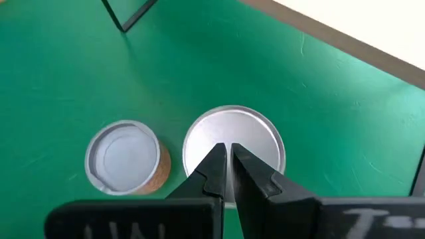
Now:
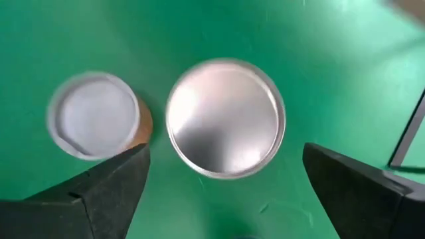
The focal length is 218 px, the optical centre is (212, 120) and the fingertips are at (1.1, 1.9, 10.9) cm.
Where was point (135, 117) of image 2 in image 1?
[157, 156]
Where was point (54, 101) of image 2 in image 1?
[90, 144]
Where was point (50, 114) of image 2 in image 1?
[87, 155]
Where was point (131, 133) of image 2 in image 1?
[153, 170]
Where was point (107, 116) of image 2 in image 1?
[133, 156]
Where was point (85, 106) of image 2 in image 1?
[116, 148]
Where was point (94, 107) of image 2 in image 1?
[123, 149]
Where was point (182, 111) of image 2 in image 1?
[197, 149]
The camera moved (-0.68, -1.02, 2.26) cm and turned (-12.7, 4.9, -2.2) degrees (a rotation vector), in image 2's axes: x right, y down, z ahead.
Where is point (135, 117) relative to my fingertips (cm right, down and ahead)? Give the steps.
In image 1: (157, 156)
Lens distortion: small
Corrected for the turn = (157, 156) rotated by (12.7, -4.9, 2.2) degrees = (137, 105)
Shift in y = 105 − 117 = -12 px
Pixels from centre = 105 − 120 = -15 px
Depth = (focal length × move down − pixels from centre × move ahead) ÷ shift = (218 × (-1.02) − (-15) × 2.26) ÷ (-12) = (-222.36 − (-33.9)) ÷ (-12) = -188.46 ÷ (-12) = 15.7 cm
Right of the camera = (x − centre x) × depth ÷ focal length = (135 − 212) × 15.7 ÷ 218 = -5.5 cm
Down from the camera = (y − centre y) × depth ÷ focal length = (117 − 120) × 15.7 ÷ 218 = -0.2 cm
From the fingertips = (right, down, depth) − fingertips = (-5.5, -0.2, 15.7) − (1.1, 1.9, 10.9) = (-6.6, -2.1, 4.8) cm
Between the fingers? no
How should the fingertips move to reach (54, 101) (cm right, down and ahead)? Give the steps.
In image 1: (90, 144)
Lens distortion: small, but the point shifts too little to triangulate reliably
Depth ≈ 16.0 cm
Right of the camera ≈ -11.8 cm
Down from the camera ≈ -1.4 cm
From the fingertips = (right, down, depth) − fingertips = (-11.8, -1.4, 16.0) − (1.1, 1.9, 10.9) = (-12.9, -3.3, 5.1) cm
Between the fingers? no
